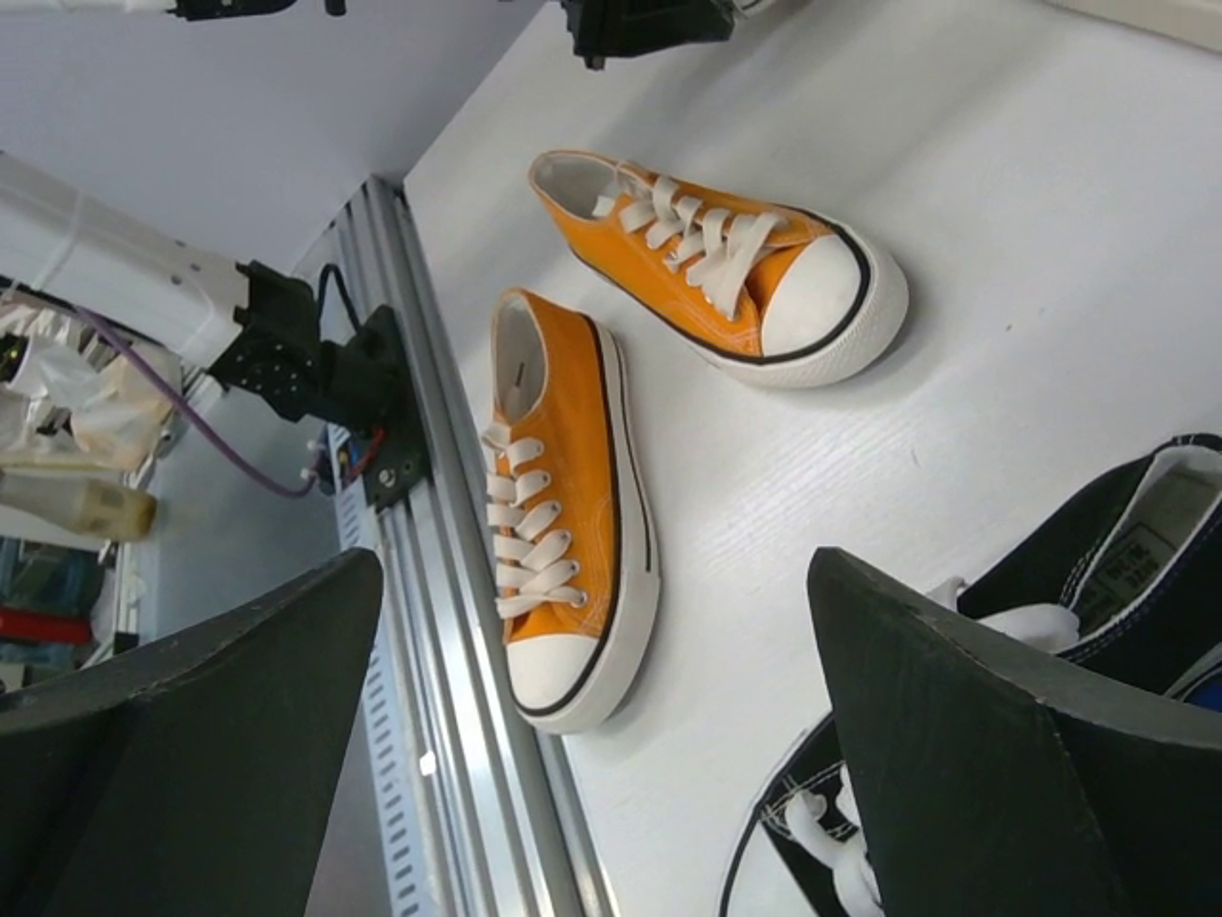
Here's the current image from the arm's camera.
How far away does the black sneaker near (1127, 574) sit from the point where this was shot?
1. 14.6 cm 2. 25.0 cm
2. 25.0 cm
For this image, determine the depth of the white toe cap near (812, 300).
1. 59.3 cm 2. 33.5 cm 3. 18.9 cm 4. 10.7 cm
2. 33.5 cm
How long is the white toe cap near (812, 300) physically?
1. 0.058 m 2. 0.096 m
1. 0.058 m
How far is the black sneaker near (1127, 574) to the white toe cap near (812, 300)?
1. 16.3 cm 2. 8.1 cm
1. 16.3 cm
